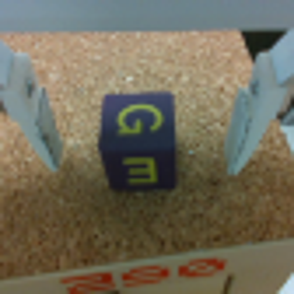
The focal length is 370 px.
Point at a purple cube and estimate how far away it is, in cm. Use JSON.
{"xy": [145, 145], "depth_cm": 16.4}
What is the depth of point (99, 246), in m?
0.17
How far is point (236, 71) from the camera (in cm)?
22.6
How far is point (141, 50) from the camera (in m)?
0.24
